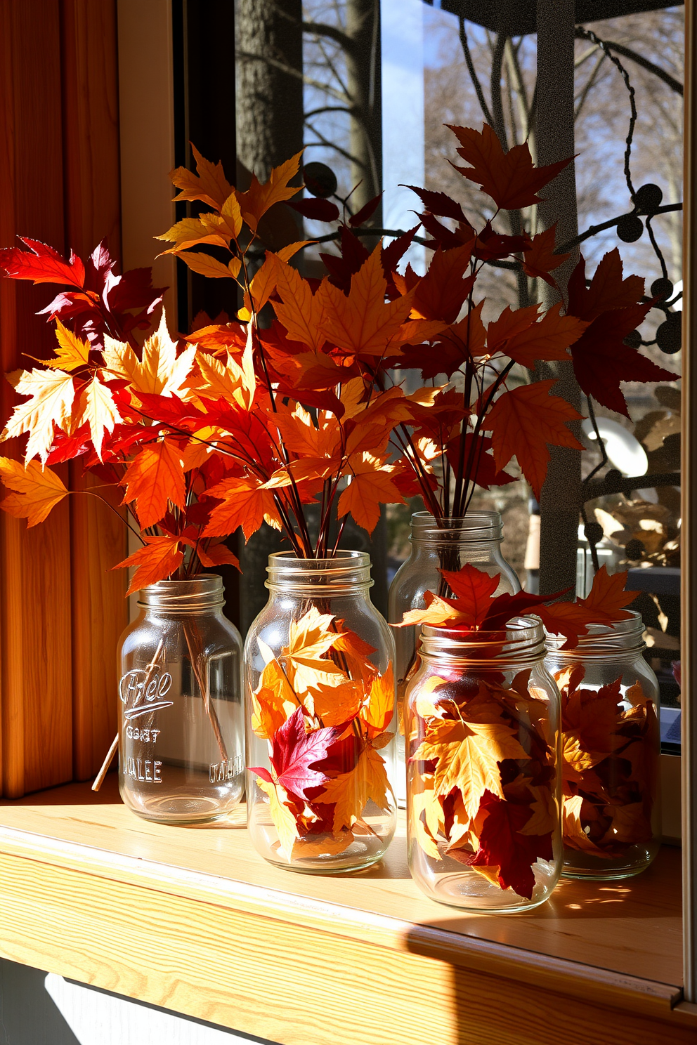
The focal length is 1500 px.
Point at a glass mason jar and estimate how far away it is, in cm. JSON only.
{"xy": [320, 717], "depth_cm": 89.6}
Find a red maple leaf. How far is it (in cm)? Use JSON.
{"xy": [503, 168], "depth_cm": 86.9}
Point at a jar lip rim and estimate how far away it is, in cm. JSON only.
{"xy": [491, 636], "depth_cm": 84.9}
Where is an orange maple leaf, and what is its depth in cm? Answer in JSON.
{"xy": [530, 428], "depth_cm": 87.1}
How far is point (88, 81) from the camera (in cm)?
112.4
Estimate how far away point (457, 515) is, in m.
0.93
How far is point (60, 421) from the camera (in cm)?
94.5
